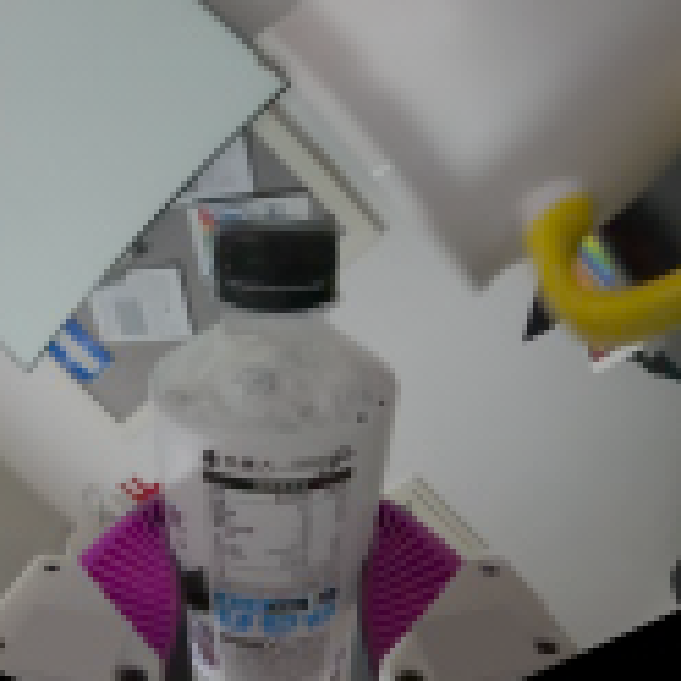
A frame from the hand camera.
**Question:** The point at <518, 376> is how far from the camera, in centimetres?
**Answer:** It's roughly 135.7 centimetres from the lens.

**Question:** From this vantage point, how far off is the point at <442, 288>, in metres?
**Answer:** Maybe 1.235 metres.

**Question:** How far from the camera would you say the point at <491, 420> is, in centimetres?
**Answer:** It's 142.7 centimetres away.

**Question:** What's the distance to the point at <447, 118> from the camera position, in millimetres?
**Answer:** That's 72 millimetres.

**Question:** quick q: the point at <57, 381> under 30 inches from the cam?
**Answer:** no

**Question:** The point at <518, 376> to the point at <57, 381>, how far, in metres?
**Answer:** About 1.447 metres, straight-line.

